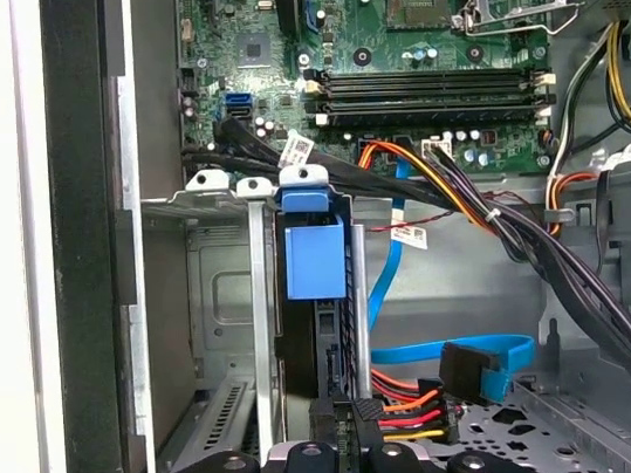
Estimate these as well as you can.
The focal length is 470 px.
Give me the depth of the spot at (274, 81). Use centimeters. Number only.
31
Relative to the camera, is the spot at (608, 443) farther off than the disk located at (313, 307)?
yes
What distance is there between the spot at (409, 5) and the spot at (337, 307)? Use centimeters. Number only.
23
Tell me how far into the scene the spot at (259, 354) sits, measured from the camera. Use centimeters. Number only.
17
